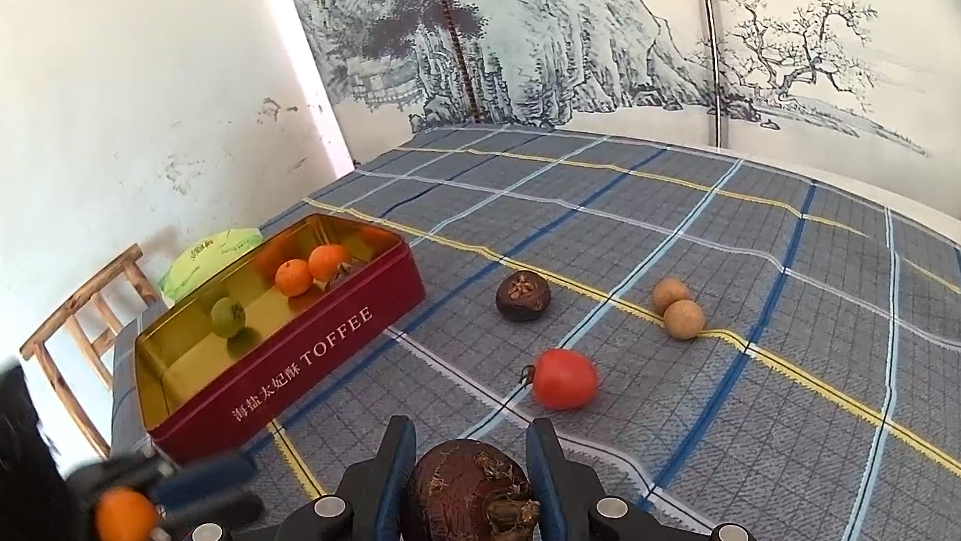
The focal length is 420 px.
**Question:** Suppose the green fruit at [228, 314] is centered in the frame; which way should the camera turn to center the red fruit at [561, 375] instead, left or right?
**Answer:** right

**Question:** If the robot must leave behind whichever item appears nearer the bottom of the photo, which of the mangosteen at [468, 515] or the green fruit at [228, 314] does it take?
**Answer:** the green fruit

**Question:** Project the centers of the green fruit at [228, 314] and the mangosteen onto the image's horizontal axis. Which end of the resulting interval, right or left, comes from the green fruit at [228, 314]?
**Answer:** left

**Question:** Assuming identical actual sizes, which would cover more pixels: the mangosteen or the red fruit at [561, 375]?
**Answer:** the mangosteen

